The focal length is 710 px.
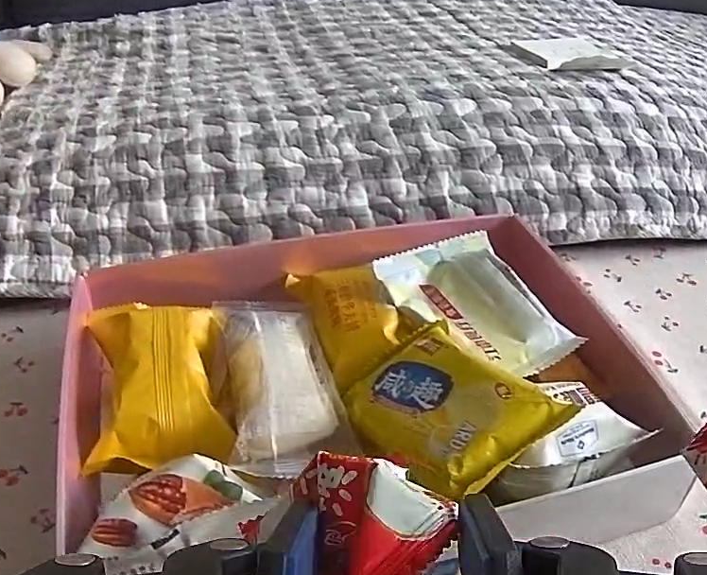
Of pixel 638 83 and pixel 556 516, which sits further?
pixel 638 83

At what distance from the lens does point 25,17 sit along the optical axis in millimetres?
779

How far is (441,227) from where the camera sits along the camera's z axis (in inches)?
15.97

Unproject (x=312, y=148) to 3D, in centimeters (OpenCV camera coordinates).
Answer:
(-2.7, -9.1, 45.9)

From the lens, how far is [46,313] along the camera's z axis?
409mm

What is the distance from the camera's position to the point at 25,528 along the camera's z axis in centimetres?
28.3

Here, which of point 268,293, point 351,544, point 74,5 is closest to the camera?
point 351,544

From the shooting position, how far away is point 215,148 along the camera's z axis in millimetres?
454

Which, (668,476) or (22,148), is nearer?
(668,476)

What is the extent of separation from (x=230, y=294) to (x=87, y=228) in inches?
4.31

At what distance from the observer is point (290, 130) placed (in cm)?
47.0

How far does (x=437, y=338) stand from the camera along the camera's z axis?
28.9 cm

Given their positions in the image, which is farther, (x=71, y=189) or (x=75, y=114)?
(x=75, y=114)

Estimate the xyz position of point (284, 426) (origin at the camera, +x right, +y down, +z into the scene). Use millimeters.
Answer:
(-27, 54, 272)

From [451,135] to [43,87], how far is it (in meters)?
0.388

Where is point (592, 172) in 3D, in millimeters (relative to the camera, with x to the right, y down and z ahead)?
(163, -81, 462)

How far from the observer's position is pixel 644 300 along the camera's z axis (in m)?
0.424

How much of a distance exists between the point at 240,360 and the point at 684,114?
0.411 meters

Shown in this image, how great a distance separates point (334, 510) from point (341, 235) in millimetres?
265

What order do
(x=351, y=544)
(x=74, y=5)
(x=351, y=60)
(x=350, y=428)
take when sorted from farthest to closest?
(x=74, y=5), (x=351, y=60), (x=350, y=428), (x=351, y=544)

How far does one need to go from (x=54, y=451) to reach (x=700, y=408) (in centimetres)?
33.7

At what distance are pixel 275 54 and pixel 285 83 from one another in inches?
4.40

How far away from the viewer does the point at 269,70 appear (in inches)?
23.27
